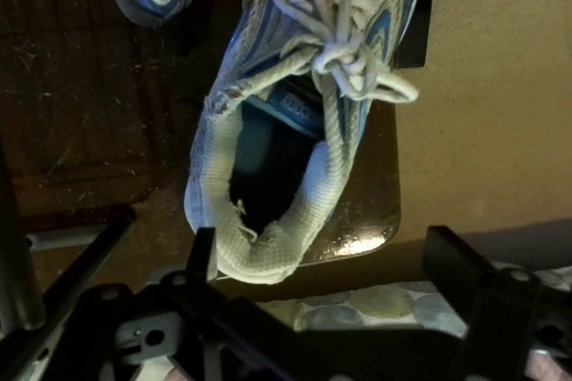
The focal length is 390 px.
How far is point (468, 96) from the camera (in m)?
1.06
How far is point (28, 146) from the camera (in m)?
0.27
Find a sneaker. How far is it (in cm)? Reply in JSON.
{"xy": [261, 156], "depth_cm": 23.5}
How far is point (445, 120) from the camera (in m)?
1.07
